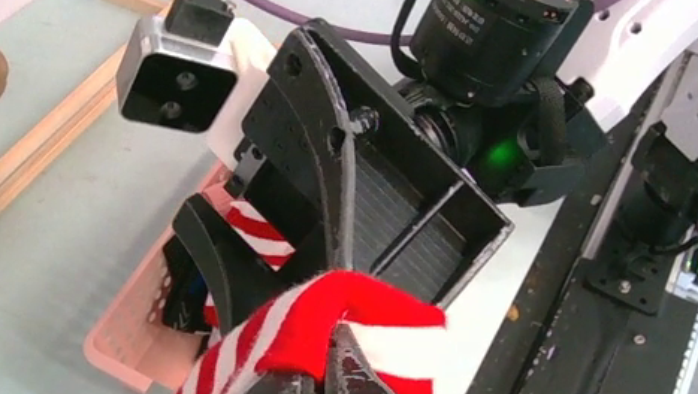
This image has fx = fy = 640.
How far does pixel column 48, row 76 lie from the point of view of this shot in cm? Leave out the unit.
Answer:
75.7
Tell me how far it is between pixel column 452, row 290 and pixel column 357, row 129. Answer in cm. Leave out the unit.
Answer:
6.1
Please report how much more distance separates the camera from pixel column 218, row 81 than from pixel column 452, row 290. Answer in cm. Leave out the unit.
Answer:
6.3
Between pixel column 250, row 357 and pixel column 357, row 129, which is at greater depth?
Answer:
pixel column 357, row 129
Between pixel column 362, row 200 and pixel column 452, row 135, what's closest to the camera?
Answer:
pixel column 362, row 200
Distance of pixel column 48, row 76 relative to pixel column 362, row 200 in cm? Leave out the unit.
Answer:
66.6
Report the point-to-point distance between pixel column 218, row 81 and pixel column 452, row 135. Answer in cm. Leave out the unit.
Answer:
10.4
